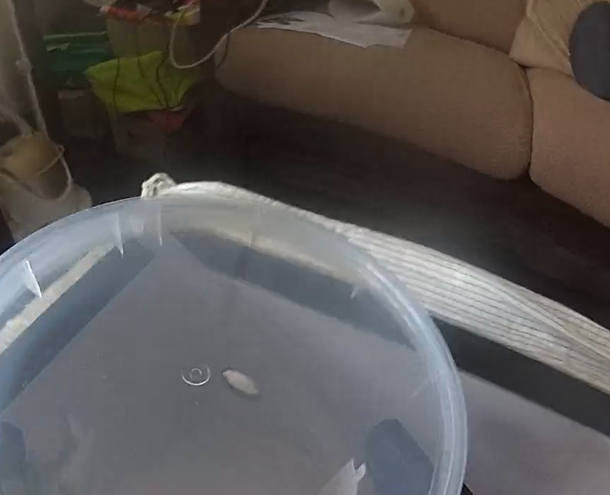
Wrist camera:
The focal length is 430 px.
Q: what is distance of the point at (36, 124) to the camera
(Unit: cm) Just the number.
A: 91.5
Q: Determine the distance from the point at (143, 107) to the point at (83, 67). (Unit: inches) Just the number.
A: 12.5
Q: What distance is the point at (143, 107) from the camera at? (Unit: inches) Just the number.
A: 40.5
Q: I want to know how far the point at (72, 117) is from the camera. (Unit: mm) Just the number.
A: 1217
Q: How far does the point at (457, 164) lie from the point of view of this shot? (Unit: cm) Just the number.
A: 72.4
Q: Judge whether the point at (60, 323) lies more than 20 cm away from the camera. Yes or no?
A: No
